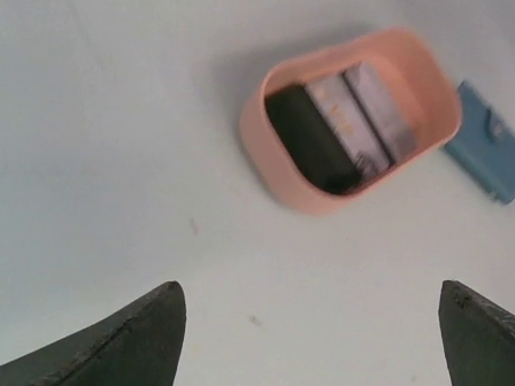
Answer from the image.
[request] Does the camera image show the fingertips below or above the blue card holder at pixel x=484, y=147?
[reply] Below.
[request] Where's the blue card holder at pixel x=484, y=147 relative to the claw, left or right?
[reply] Right.
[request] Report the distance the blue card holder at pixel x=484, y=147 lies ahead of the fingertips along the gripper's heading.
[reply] Around 26.9 centimeters.
